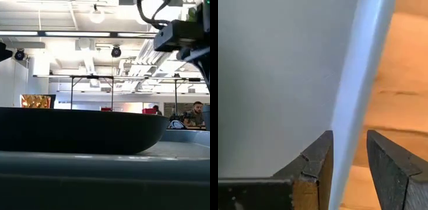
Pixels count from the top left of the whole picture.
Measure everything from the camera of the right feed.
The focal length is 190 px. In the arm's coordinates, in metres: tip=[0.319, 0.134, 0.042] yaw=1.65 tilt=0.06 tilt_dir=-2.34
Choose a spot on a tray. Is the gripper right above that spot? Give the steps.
Tray: at (356, 87)
Where the gripper would land: (349, 109)
Error right in the picture: about 0.005 m
Error up in the picture: about 0.019 m
Picture right, in the arm's axes = (cos(yaw), sin(yaw)) = (cos(1.65), sin(1.65)) = (-0.079, 0.997)
Picture up, in the arm's axes = (-sin(yaw), cos(yaw)) = (-0.997, -0.079)
Move = error right * picture right + error up * picture up = 0.005 * (-0.079, 0.997) + 0.019 * (-0.997, -0.079) = (-0.019, 0.003) m
Goal = tip + move = (0.319, 0.134) + (-0.019, 0.003) = (0.300, 0.137) m
Distance to move = sqrt((-0.019)^2 + 0.003^2) = 0.019 m
Lined up (within 0.02 m)? 0.019 < 0.02, so yes
